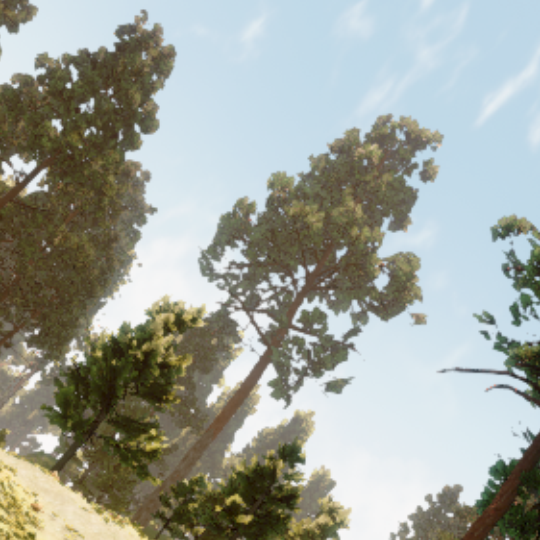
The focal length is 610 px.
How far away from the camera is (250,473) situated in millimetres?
22722

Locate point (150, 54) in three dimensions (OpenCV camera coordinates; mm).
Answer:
(-9561, -16101, 48772)

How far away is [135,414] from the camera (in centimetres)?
5376

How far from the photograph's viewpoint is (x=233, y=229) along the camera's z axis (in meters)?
62.0

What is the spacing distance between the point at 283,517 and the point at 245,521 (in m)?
1.56

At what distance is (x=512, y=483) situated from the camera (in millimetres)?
17646

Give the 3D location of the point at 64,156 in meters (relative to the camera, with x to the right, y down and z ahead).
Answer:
(-13.29, -7.05, 38.75)

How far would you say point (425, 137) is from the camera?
7718cm

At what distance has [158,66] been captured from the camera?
48.0 meters

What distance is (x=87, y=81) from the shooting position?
4312 centimetres

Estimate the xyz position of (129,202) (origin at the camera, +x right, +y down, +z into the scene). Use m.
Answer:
(-18.63, -8.33, 79.32)

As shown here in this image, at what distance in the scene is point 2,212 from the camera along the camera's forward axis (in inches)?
1686

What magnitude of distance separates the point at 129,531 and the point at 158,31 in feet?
125

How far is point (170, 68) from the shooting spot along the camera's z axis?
4930cm
